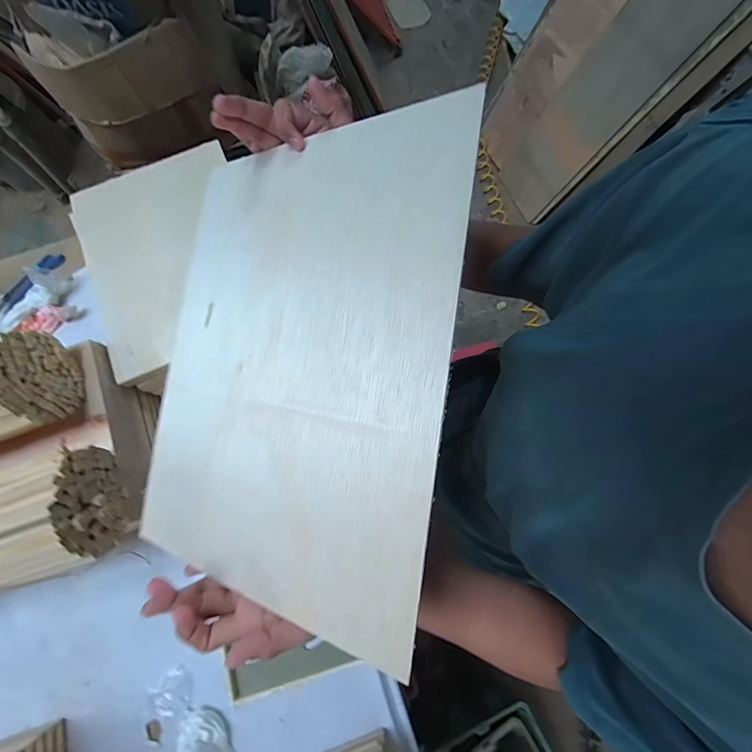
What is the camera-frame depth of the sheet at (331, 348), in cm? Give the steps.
Edge pixels: (474, 84), (398, 683)
Actual span across the view ≈ 51.1 cm
Span in pixels = √((474 - 398)² + (683 - 84)²) = 604 px
Focal length ≈ 360 px
Distance from the camera = focal length · actual span / span in pixels = 360 · 51.1 / 604 = 30.5 cm
